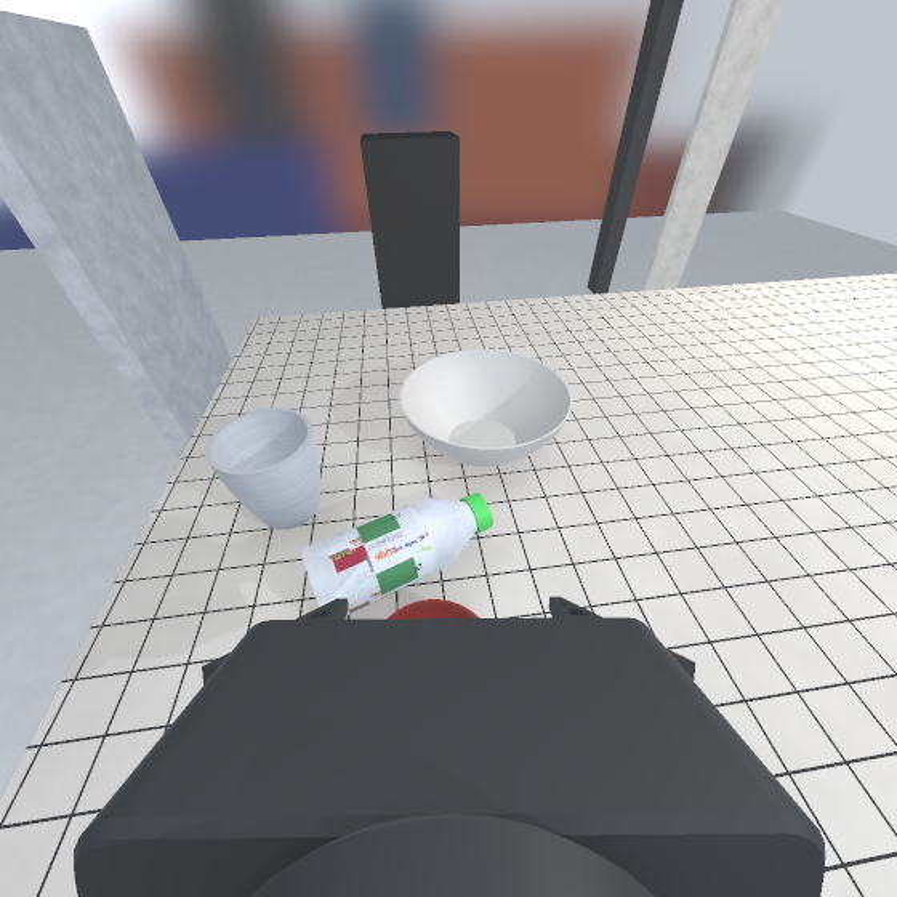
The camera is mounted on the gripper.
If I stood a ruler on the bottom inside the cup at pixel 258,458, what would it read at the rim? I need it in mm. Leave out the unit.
74
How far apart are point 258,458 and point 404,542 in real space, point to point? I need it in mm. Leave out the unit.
165
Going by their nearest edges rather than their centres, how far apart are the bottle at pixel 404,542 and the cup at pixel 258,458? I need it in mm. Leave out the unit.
44
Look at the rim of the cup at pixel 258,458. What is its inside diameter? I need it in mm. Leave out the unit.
70
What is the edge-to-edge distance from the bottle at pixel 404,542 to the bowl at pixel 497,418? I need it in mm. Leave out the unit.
27
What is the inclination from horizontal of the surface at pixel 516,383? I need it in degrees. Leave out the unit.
56
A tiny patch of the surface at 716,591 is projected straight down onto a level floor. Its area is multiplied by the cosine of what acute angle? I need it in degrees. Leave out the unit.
0
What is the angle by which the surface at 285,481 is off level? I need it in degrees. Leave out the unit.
85
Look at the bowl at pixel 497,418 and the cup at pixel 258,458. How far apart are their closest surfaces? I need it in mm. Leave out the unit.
77
